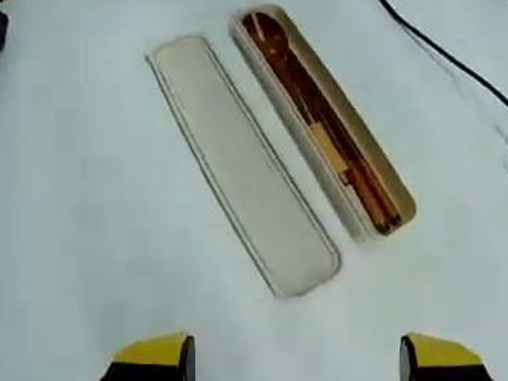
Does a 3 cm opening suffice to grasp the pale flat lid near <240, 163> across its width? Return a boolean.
false

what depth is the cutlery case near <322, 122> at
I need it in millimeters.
253 mm

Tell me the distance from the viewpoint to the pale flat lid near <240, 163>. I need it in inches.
9.2 in

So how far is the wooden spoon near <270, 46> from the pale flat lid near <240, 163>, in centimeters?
11.3 cm

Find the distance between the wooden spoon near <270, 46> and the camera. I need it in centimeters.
26.3 cm

